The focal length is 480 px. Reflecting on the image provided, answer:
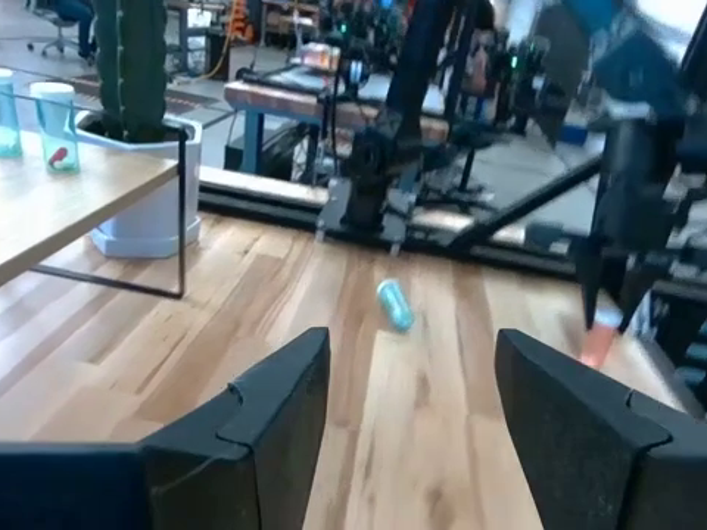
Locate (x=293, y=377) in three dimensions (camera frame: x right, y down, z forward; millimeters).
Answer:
(-10, 18, 78)

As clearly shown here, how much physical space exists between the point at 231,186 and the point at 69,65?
192.09 inches

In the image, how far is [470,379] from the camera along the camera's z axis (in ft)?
1.479

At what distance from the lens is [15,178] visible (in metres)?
0.352

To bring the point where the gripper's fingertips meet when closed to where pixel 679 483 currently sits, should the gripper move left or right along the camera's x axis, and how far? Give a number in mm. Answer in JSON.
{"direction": "right", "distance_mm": 21}

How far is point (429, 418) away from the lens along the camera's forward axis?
398 mm

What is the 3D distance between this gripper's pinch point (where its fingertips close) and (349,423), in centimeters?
29.4

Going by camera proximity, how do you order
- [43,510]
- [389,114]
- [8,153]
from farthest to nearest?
[389,114], [8,153], [43,510]

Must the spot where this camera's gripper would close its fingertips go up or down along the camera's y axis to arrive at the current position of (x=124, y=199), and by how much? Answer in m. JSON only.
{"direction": "up", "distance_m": 0.068}

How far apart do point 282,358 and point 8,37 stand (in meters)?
6.306

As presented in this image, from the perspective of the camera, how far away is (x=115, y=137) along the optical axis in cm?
51.7

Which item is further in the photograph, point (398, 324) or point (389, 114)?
point (389, 114)

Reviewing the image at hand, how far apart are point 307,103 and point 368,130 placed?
41.28 inches

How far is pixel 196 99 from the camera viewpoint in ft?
14.883

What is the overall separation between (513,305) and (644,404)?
54.2 centimetres

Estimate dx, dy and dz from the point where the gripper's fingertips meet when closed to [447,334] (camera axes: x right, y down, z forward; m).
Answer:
(0.085, 0.056, 0.402)

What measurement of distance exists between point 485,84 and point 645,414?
5.998 feet

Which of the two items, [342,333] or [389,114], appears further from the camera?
[389,114]

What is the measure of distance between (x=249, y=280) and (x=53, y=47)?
582.8cm

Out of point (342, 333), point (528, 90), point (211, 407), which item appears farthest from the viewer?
point (528, 90)

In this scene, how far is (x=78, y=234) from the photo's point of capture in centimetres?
31.5

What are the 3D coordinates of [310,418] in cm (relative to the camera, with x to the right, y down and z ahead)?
(-0.7, 2.6, 8.2)

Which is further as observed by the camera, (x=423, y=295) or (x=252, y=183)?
(x=252, y=183)

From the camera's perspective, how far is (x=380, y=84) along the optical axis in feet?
5.781

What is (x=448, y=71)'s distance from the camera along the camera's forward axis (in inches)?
65.85

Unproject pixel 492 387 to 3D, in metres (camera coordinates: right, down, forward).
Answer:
(0.132, 0.117, 0.444)

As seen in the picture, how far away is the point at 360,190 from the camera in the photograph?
2.174ft
